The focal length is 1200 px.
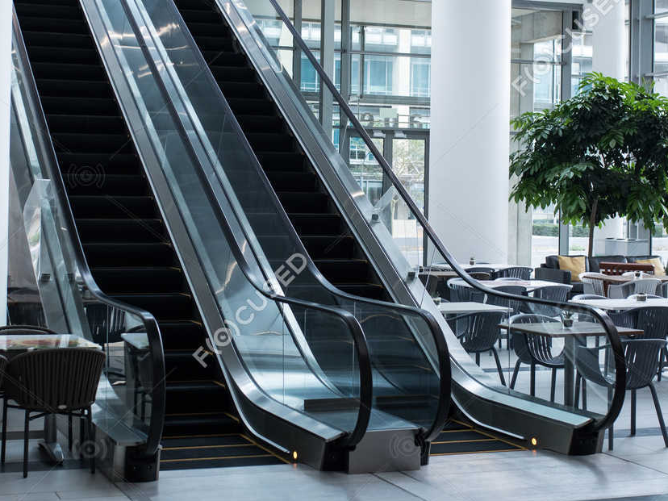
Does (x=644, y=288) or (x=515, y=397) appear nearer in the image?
(x=515, y=397)

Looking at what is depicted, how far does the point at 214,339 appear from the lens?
8863 millimetres

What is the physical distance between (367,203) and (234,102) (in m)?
2.25

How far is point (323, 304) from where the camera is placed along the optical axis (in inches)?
330

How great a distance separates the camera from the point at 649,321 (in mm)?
11292

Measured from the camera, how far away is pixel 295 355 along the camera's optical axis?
8226 millimetres

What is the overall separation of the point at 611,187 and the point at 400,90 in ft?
21.6

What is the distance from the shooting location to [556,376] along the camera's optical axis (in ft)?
28.1

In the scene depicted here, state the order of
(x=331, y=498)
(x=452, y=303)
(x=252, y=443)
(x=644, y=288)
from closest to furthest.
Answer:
(x=331, y=498)
(x=252, y=443)
(x=452, y=303)
(x=644, y=288)

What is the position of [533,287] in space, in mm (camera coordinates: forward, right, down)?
(12267, 2028, 373)

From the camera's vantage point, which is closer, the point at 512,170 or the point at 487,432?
the point at 487,432

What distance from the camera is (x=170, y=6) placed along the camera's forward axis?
12.1 m

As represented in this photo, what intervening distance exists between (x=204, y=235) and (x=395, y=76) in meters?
12.3

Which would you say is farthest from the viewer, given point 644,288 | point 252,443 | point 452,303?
point 644,288

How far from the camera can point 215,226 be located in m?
9.54

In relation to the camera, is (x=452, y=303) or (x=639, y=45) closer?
(x=452, y=303)

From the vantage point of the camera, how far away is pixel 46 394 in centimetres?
729

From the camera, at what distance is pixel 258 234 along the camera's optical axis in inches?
382

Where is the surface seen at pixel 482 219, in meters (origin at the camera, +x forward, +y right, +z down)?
(14.95, 1.85, -0.38)

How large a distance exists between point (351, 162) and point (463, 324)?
7.00ft

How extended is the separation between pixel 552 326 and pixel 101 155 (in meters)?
4.75

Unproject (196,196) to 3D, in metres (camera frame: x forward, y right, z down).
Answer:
(9.91, -1.13, -0.45)

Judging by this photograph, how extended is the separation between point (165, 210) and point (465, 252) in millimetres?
5637
